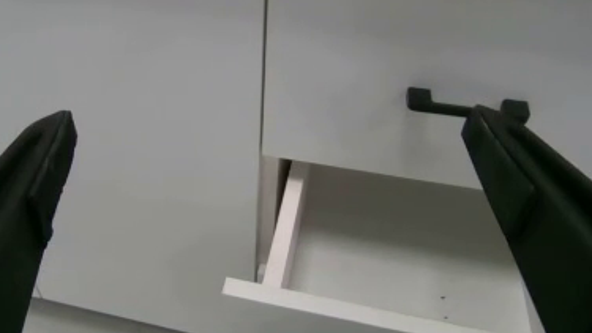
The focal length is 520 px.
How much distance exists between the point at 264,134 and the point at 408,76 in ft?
0.503

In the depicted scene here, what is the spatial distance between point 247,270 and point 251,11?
1.198 feet

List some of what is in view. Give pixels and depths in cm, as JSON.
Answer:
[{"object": "open drawer", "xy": [397, 261], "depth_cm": 67.9}]

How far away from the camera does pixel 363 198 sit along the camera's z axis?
74.5 centimetres

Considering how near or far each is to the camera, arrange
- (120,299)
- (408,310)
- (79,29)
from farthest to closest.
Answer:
(120,299)
(408,310)
(79,29)

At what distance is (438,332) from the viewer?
1.369ft

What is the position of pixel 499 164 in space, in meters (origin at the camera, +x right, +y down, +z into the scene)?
(0.044, 0.000, 0.120)

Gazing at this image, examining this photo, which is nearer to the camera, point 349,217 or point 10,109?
point 10,109

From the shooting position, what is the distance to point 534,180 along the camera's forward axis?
0.354 ft

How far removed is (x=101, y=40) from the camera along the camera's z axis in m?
0.486

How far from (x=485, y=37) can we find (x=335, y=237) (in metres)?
0.341

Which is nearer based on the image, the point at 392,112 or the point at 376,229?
the point at 392,112

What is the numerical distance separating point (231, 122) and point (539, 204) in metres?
0.441

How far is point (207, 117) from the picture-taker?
20.81 inches

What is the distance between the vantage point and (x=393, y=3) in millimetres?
427

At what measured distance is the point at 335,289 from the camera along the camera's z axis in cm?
64.3

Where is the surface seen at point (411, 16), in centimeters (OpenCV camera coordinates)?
(9.2, -12.2, 43.3)

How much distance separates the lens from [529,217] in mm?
110
